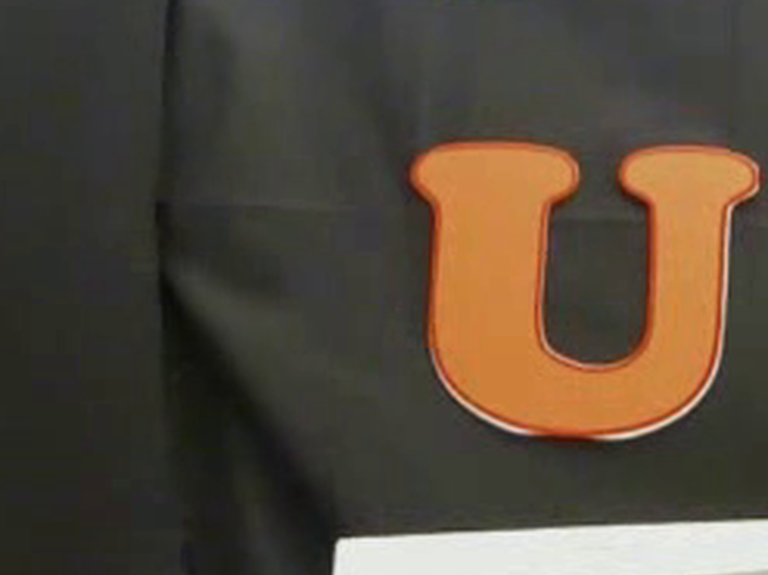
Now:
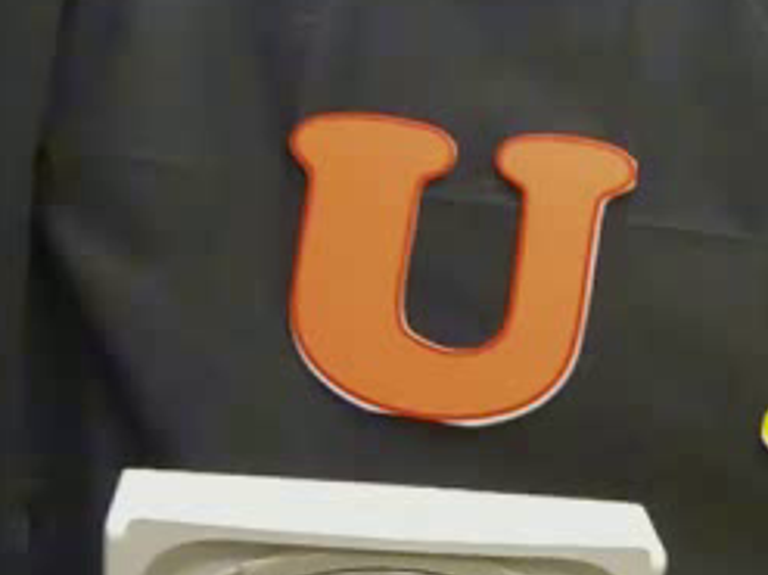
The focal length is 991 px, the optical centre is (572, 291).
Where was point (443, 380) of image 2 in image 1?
[589, 397]
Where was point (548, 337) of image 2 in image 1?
[689, 345]
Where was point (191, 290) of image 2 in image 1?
[327, 332]
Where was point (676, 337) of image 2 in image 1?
out of view
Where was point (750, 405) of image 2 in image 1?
out of view
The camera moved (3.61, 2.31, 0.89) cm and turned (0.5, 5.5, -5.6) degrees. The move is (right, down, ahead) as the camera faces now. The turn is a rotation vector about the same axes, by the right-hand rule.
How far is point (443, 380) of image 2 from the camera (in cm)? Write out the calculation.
Match in image 1: (589, 397)
Lens distortion: too large to triangulate
Depth ≈ 88.8 cm
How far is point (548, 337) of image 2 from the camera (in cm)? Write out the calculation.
Match in image 1: (689, 345)
Lens distortion: too large to triangulate
Depth ≈ 88.5 cm
